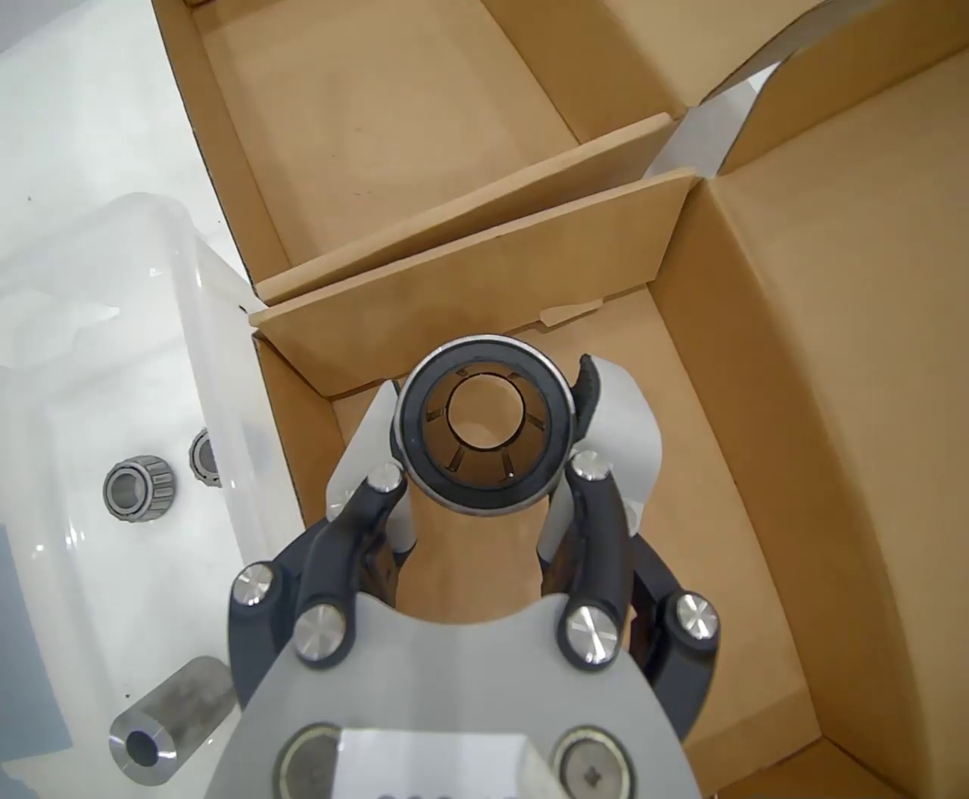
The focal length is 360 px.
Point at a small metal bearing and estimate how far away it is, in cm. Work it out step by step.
Pixel: (139, 486)
Edges: (103, 488), (176, 488)
Apparent size = 176 - 103 = 73 px
Real size ≈ 4.0 cm
Distance = focal length × real size / apparent size = 360 × 4.0 / 73 = 19.7 cm
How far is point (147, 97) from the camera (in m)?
0.246
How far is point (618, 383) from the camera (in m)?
0.104
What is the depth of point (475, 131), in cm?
22.8
